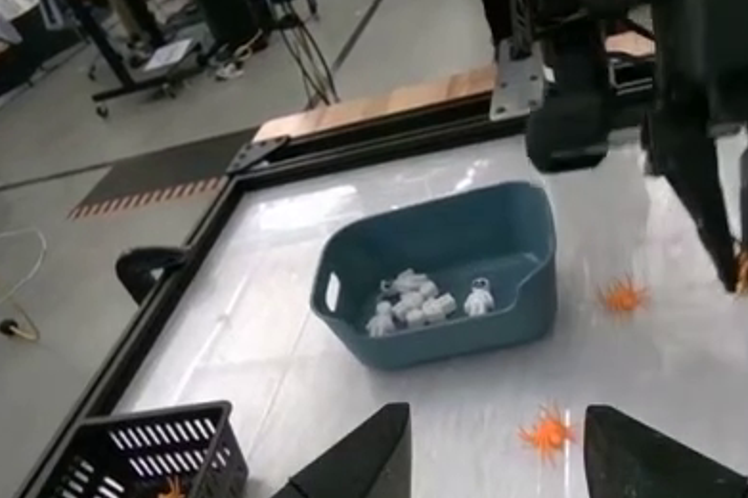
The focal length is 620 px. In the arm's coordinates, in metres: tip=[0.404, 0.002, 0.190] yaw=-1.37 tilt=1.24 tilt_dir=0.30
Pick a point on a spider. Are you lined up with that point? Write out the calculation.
Spider: at (745, 272)
Spot straight below the gripper: below the picture
Error right in the picture ≈ 0.104 m
Error up in the picture ≈ 0.166 m
Picture right, in the arm's axes = (cos(yaw), sin(yaw)) = (cos(-1.37), sin(-1.37)) = (0.199, -0.980)
Picture up, in the arm's axes = (-sin(yaw), cos(yaw)) = (0.980, 0.199)
Move = error right × picture right + error up × picture up = 0.104 × (0.199, -0.980) + 0.166 × (0.980, 0.199) = (0.183, -0.069) m
Goal = tip + move = (0.404, 0.002) + (0.183, -0.069) = (0.587, -0.067) m
Length of the move = √(0.183² + (-0.069)²) = 0.196 m
Lined up (within 0.02 m)? 0.196 ≥ 0.02, so no
